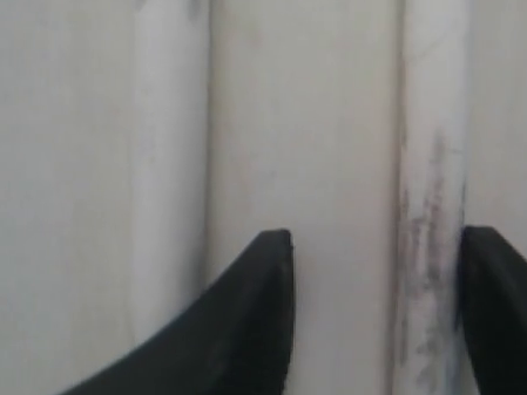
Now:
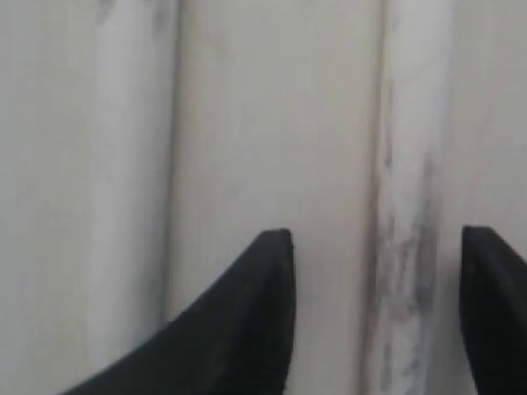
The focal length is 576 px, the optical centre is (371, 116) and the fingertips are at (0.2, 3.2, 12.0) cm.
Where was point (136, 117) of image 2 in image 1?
[174, 101]
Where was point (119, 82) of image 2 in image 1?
[156, 67]
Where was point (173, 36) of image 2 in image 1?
[206, 22]
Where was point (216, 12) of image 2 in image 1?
out of view
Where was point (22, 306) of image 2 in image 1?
[69, 290]
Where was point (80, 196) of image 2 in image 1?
[122, 181]
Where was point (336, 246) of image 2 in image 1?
[362, 227]
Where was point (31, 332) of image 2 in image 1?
[77, 315]
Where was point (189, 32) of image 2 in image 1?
[221, 17]
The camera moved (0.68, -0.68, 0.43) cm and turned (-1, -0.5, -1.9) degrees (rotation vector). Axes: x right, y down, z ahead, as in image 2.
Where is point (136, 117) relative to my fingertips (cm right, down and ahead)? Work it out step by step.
Same point in image 1: (174, 101)
Lens distortion: small
Without the rotation = (174, 101) rotated by (1, 0.5, 1.9) degrees = (180, 85)
Disparity in x = 180 - 136 = 44 px
Pixels from centre = 180 - 371 = -191 px
Depth = (focal length · move right - pixels from centre · move ahead) / disparity = (576 · 0.68 - (-191) · 0.43) / 44 = (391.68 - (-82.13)) / 44 = 473.81 / 44 = 10.8 cm
Right of the camera = (x - centre x) · depth / focal length = (136 - 371) · 10.8 / 576 = -4.4 cm
Down from the camera = (y - centre y) · depth / focal length = (117 - 116) · 10.8 / 576 = 0.0 cm
Offset = (right, down, depth) - fingertips = (-4.4, 0.0, 10.8) - (0.2, 3.2, 12.0) = (-4.6, -3.2, -1.2) cm
Is that point where the fingertips would close? no
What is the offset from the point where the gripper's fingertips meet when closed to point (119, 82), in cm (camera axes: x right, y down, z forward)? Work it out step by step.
Same point in image 1: (156, 67)
Lens distortion: small
Without the rotation = (156, 67) rotated by (1, 0.5, 1.9) degrees = (163, 50)
Disparity in x = 163 - 119 = 44 px
Pixels from centre = 163 - 371 = -208 px
Depth = (focal length · move right - pixels from centre · move ahead) / disparity = (576 · 0.68 - (-208) · 0.43) / 44 = (391.68 - (-89.44)) / 44 = 481.12 / 44 = 10.9 cm
Right of the camera = (x - centre x) · depth / focal length = (119 - 371) · 10.9 / 576 = -4.8 cm
Down from the camera = (y - centre y) · depth / focal length = (82 - 116) · 10.9 / 576 = -0.6 cm
Offset = (right, down, depth) - fingertips = (-4.8, -0.6, 10.9) - (0.2, 3.2, 12.0) = (-5.0, -3.8, -1.1) cm
Is that point where the fingertips would close? no
